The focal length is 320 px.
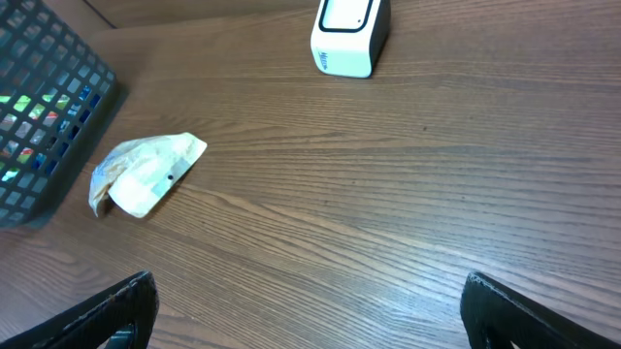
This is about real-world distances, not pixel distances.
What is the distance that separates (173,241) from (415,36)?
46.2cm

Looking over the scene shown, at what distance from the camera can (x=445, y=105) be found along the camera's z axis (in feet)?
1.275

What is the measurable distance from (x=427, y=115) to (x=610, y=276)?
0.755ft

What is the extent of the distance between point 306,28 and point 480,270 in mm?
466

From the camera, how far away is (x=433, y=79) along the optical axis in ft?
1.351

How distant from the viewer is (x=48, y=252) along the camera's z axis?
0.551 m

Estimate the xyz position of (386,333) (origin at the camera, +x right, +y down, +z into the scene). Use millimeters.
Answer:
(77, 156, 305)

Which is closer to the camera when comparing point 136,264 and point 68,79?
point 136,264

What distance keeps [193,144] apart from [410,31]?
379 mm

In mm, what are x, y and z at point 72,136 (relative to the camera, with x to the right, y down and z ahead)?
(-442, -69, 585)

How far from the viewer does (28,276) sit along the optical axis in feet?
1.780

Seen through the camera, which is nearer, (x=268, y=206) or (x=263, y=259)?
(x=263, y=259)

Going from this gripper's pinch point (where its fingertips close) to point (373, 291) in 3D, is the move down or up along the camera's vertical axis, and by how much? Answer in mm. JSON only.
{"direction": "down", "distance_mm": 88}

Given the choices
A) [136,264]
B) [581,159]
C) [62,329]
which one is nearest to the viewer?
[62,329]

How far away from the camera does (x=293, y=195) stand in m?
0.414

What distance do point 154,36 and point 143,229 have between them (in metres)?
0.514

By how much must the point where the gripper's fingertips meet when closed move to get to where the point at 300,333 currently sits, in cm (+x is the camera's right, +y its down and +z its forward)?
(-0.8, 13.6, 24.0)

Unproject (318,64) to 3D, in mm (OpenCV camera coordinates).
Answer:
(17, -163, 473)

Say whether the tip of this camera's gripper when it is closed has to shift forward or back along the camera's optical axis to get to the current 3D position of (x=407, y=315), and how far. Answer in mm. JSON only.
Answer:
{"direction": "forward", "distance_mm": 210}

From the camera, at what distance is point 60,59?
54.5 centimetres

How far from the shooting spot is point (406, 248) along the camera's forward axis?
33.3cm

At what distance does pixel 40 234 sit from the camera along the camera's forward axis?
584mm

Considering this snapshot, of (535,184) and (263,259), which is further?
(263,259)

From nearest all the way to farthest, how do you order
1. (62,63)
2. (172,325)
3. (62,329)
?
(62,329) < (172,325) < (62,63)

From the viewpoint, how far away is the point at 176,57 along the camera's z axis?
67.9 cm

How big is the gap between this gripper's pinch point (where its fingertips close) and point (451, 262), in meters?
0.265

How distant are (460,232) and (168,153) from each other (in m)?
0.422
